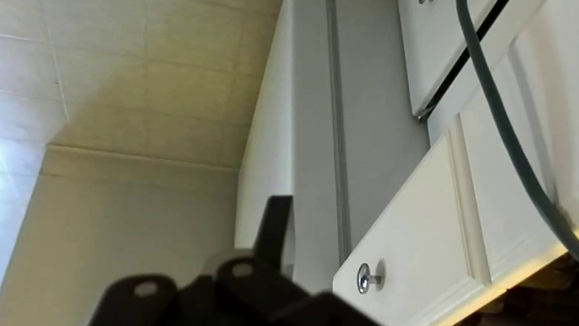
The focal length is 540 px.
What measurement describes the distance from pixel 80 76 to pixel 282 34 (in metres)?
0.66

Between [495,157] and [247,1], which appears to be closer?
[495,157]

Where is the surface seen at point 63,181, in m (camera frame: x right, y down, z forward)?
(-0.681, 0.055, 1.728)

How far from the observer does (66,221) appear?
1.65 metres

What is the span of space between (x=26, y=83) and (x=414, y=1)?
1.09 meters

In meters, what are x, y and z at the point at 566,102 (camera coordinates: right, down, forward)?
(0.151, -0.033, 0.282)

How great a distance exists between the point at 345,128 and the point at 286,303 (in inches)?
33.09

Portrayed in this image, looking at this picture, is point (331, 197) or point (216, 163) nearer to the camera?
point (331, 197)

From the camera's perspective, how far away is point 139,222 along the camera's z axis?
1678mm

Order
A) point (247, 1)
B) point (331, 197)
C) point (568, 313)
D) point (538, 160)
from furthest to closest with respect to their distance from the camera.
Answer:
point (247, 1)
point (331, 197)
point (568, 313)
point (538, 160)

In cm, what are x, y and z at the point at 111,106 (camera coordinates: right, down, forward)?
(-50.6, -16.4, 160.4)

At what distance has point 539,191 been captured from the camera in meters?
0.28

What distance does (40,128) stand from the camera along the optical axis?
5.582 ft

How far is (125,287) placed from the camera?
0.365 ft

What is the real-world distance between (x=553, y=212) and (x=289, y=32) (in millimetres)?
844

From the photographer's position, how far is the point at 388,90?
3.251ft

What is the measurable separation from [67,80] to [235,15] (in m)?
0.53

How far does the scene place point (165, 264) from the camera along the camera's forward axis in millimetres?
1620

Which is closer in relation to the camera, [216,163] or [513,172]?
[513,172]

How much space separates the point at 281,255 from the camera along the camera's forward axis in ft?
0.42

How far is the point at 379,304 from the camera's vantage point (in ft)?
1.72

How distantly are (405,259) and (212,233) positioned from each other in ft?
4.18

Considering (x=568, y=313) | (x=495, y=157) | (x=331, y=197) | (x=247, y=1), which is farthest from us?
(x=247, y=1)
